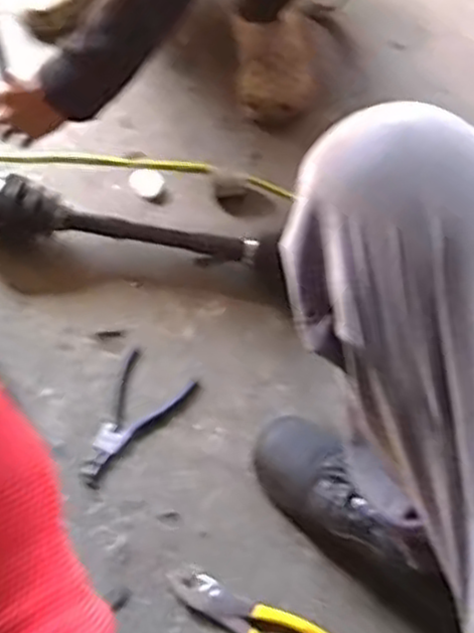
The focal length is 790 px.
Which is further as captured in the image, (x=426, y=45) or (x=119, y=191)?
(x=426, y=45)

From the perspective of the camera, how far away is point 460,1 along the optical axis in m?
1.27

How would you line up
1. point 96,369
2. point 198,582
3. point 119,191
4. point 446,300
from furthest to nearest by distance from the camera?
point 119,191 > point 96,369 > point 198,582 > point 446,300

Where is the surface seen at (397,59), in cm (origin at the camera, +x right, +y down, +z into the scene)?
(24.0, -38.7, 120.5)

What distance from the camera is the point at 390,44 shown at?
1218 millimetres

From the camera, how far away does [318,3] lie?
1237mm

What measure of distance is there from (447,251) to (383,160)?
6.6 centimetres

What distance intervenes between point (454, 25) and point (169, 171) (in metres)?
0.53

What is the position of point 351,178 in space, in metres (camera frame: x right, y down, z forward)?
(0.070, -0.084, 0.486)

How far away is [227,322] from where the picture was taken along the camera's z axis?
938 millimetres

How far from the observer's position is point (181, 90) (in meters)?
1.15

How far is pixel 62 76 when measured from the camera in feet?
2.84

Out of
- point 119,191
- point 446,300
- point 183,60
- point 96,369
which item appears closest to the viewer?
point 446,300

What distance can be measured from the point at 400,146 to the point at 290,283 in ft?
0.39

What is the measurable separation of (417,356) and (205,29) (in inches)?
32.37

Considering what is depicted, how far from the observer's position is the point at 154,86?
1150 mm

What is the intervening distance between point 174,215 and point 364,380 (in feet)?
1.81

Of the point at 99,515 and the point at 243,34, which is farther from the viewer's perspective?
the point at 243,34

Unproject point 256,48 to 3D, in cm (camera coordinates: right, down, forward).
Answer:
(2.6, -37.3, 110.2)

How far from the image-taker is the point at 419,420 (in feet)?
1.68

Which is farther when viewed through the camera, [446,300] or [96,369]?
[96,369]

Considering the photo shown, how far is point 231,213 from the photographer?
3.374 feet

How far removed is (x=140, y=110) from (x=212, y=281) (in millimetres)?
336
